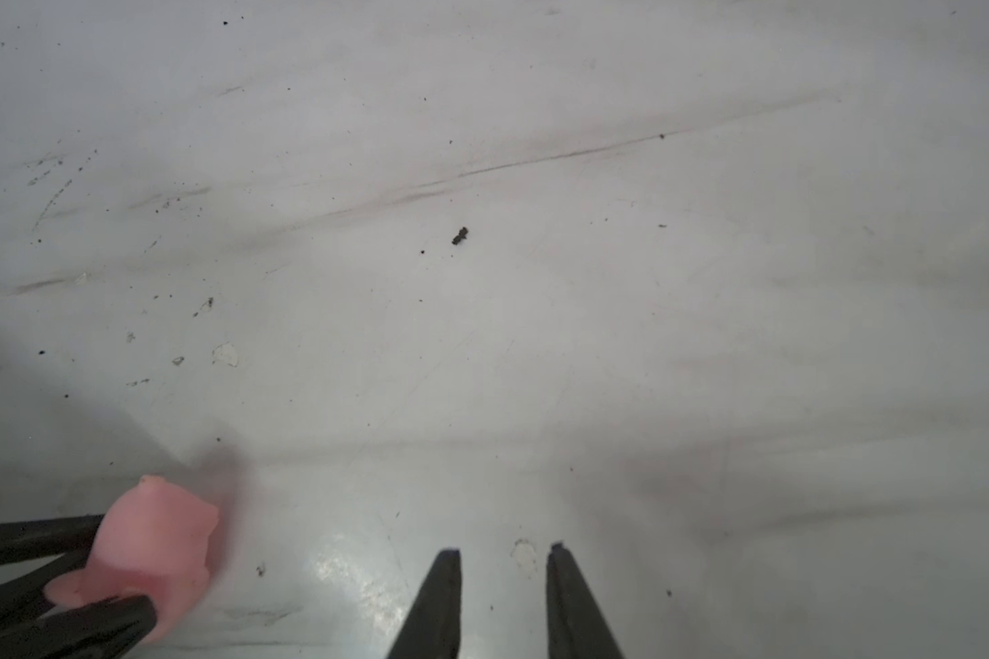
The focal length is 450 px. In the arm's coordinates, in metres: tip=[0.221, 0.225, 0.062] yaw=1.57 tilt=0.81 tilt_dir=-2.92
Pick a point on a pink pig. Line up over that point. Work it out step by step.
Pink pig: at (157, 526)
Spot straight below the gripper: (531, 538)
Gap right in the picture ≈ -0.118 m
Gap up in the picture ≈ 0.004 m
Picture right, in the arm's axes = (cos(yaw), sin(yaw)) = (cos(1.57), sin(1.57)) = (0.001, 1.000)
Picture up, in the arm's axes = (-sin(yaw), cos(yaw)) = (-1.000, 0.001)
Move = gap right * picture right + gap up * picture up = -0.118 * (0.001, 1.000) + 0.004 * (-1.000, 0.001) = (-0.004, -0.118) m
Goal = tip + move = (0.221, 0.225) + (-0.004, -0.118) = (0.217, 0.107) m
Distance to move = sqrt((-0.004)^2 + (-0.118)^2) = 0.118 m
Lined up already (within 0.02 m)? 0.118 >= 0.02, so no
